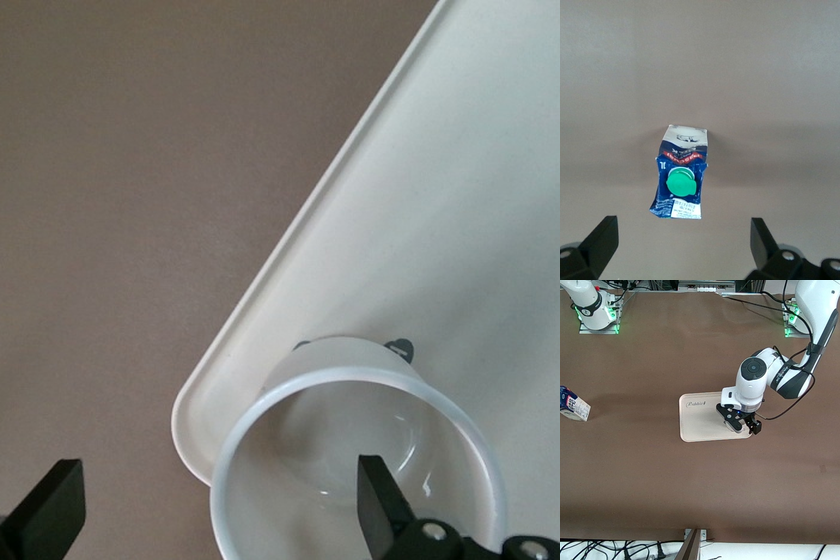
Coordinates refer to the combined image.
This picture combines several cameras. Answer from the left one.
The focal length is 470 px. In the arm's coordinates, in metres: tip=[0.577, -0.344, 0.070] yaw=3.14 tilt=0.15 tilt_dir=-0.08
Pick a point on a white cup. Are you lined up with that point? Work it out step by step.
White cup: at (346, 414)
Where the gripper would land: (223, 467)
Gap right in the image ≈ 0.046 m
Gap up in the image ≈ -0.004 m
Image right, in the arm's axes = (cos(yaw), sin(yaw)) = (cos(3.14), sin(3.14)) = (-1.000, 0.002)
Image up, in the arm's axes = (-sin(yaw), cos(yaw)) = (-0.002, -1.000)
Move = gap right × image right + gap up × image up = 0.046 × (-1.000, 0.002) + (-0.004) × (-0.002, -1.000) = (-0.046, 0.004) m
Goal = tip + move = (0.577, -0.344) + (-0.046, 0.004) = (0.531, -0.340) m
Length of the move = √((-0.046)² + 0.004²) = 0.046 m
Lined up (within 0.02 m)? 0.046 ≥ 0.02, so no
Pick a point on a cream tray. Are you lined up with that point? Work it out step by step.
Cream tray: at (490, 217)
Where the gripper would land: (223, 467)
Gap right in the image ≈ 0.114 m
Gap up in the image ≈ 0.091 m
Image right, in the arm's axes = (cos(yaw), sin(yaw)) = (cos(3.14), sin(3.14)) = (-1.000, 0.002)
Image up, in the arm's axes = (-sin(yaw), cos(yaw)) = (-0.002, -1.000)
Move = gap right × image right + gap up × image up = 0.114 × (-1.000, 0.002) + 0.091 × (-0.002, -1.000) = (-0.114, -0.091) m
Goal = tip + move = (0.577, -0.344) + (-0.114, -0.091) = (0.463, -0.435) m
Length of the move = √((-0.114)² + (-0.091)²) = 0.146 m
Lined up (within 0.02 m)? 0.146 ≥ 0.02, so no
